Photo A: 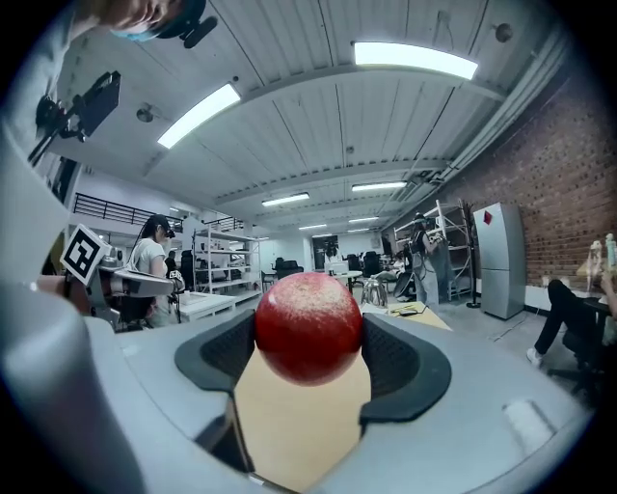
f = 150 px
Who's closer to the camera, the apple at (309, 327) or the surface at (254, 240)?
the apple at (309, 327)

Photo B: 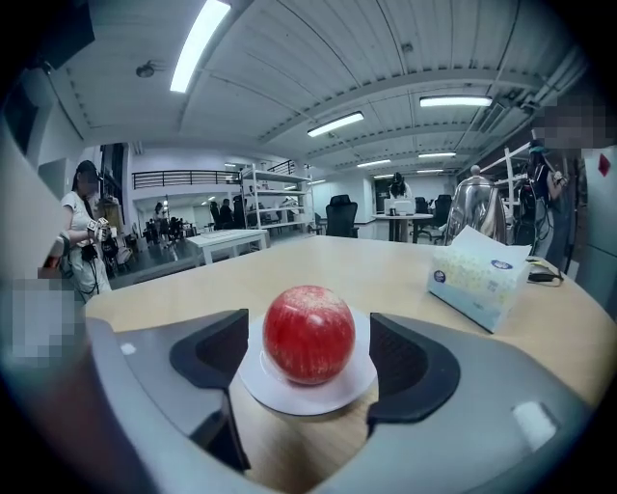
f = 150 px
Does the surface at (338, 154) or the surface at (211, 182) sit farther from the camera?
the surface at (211, 182)

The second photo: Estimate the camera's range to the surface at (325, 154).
approx. 386 cm

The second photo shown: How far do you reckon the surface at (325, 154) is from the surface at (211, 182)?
approx. 608 cm

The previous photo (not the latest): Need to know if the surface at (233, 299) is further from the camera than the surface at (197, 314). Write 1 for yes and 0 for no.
1

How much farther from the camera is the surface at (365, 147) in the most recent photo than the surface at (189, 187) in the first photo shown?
106 cm

